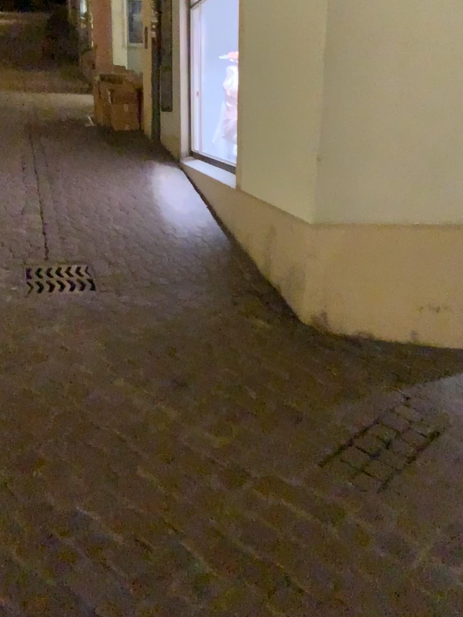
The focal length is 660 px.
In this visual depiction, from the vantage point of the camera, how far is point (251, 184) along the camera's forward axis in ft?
13.4

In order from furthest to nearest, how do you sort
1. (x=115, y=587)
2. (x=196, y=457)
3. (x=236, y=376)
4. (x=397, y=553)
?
(x=236, y=376)
(x=196, y=457)
(x=397, y=553)
(x=115, y=587)

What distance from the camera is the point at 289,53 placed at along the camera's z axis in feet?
10.4

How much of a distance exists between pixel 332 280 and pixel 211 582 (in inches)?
69.0

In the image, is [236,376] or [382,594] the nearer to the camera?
[382,594]

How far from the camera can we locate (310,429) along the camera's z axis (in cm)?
240

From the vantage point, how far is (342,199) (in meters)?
3.07

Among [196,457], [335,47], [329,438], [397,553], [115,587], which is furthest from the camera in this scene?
[335,47]

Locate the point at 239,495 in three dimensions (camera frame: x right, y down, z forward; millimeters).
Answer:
(25, 567, 2032)

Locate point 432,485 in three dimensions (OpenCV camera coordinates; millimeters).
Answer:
(649, 572, 2149)

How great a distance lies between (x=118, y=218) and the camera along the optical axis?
15.9 feet

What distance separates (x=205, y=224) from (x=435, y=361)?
2.20 meters

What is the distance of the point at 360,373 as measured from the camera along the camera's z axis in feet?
9.33

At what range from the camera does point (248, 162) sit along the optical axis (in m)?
4.11

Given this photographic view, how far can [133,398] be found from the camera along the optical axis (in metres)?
2.48

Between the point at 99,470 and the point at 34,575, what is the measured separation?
17.6 inches

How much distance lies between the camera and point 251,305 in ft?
11.1

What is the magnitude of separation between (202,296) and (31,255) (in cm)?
120

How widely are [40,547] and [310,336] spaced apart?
170 centimetres

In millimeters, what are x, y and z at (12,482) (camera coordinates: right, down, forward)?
(-649, 516, 1986)

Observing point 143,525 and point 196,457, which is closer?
point 143,525

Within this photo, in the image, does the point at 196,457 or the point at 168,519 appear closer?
the point at 168,519

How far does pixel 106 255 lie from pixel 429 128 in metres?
2.06
